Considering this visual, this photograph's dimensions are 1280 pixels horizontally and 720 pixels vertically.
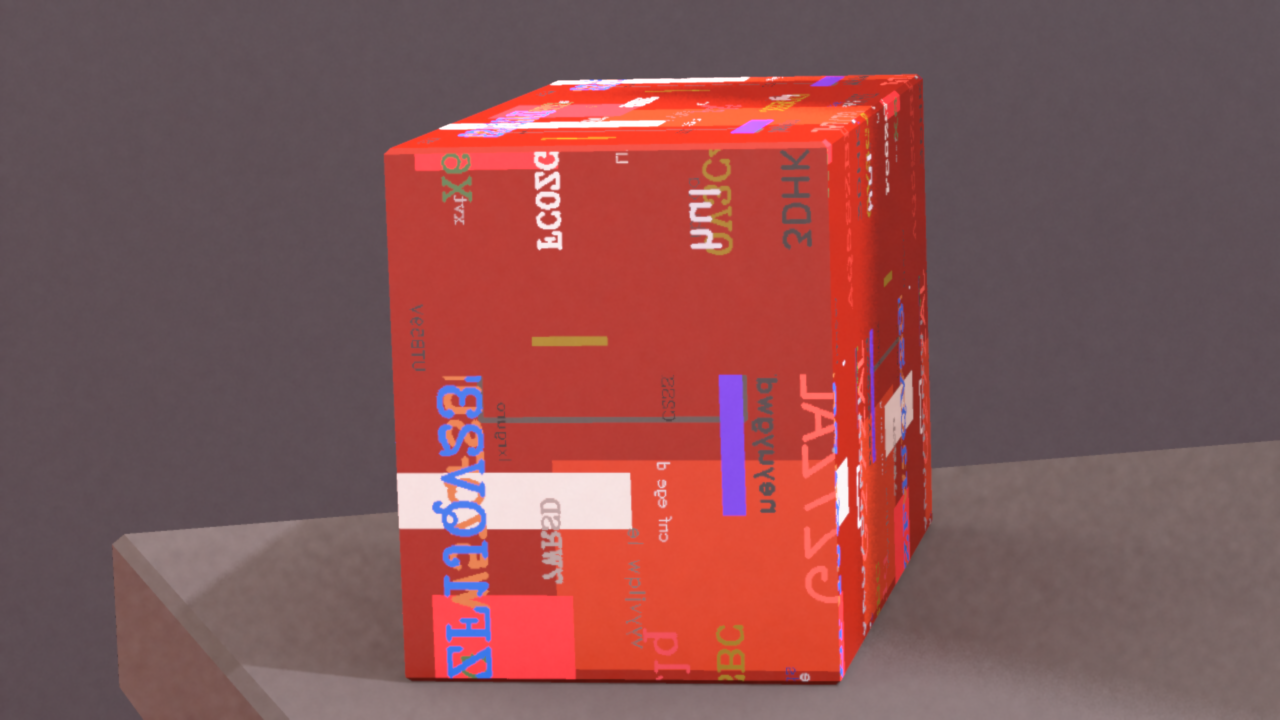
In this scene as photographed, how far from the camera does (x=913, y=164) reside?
0.67 metres

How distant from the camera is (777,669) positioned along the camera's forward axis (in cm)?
57.9

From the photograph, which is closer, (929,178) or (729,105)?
(729,105)

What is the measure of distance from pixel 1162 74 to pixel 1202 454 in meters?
0.25

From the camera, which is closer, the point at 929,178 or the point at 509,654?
the point at 509,654

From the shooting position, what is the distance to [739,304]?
572 millimetres

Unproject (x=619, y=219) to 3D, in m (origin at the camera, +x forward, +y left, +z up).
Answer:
(0.573, 0.003, 0.020)

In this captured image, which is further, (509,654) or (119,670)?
(119,670)

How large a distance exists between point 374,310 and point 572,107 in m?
0.31

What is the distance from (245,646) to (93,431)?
1.055 ft

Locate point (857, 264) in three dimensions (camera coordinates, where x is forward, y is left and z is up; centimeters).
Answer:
(59.9, -3.2, 1.4)

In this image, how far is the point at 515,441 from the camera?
1.905 ft

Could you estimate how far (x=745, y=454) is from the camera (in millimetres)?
575

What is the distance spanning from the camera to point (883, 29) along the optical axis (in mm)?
971

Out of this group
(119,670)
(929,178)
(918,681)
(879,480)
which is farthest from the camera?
(929,178)

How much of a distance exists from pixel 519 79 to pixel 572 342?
377 millimetres

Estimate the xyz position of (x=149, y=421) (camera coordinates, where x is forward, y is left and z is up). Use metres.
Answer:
(0.934, 0.114, -0.014)

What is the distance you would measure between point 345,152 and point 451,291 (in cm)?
36.4

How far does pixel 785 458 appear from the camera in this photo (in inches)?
22.59

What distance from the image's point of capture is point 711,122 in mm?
604

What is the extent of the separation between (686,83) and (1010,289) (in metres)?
0.32

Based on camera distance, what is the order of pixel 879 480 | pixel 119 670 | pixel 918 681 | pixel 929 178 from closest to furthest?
1. pixel 918 681
2. pixel 879 480
3. pixel 119 670
4. pixel 929 178

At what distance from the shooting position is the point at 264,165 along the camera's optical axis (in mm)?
934
